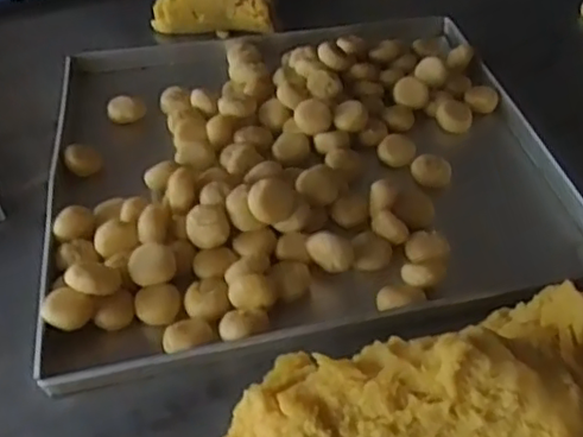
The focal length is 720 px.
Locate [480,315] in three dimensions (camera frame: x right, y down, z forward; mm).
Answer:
(162, 83, 604)

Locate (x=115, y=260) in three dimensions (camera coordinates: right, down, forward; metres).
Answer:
(-0.159, 0.039, 0.676)

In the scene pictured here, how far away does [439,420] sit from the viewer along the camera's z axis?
0.47m

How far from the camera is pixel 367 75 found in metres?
0.87

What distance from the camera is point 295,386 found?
0.50m

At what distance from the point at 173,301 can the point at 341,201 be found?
192mm

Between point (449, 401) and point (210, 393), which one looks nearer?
point (449, 401)

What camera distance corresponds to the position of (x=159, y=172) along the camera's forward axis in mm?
762

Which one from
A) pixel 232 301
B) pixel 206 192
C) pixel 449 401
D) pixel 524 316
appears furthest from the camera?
pixel 206 192

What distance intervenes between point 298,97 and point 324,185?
0.523ft

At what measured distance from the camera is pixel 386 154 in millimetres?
782

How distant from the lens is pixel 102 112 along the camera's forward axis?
2.952 ft

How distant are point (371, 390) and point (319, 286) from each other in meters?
0.21

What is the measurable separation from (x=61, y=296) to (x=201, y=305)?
11.7cm

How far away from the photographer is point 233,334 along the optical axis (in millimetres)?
599

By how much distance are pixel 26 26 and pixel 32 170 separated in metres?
0.39

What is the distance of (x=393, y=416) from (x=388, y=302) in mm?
152

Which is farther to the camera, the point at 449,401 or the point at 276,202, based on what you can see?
the point at 276,202

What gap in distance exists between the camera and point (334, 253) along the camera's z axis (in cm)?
64.1

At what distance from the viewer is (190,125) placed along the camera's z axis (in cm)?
82.5

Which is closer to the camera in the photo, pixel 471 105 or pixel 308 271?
pixel 308 271

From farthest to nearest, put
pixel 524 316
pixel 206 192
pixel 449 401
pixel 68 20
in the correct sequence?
pixel 68 20 → pixel 206 192 → pixel 524 316 → pixel 449 401

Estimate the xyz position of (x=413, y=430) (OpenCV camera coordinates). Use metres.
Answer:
(0.082, 0.142, 0.473)
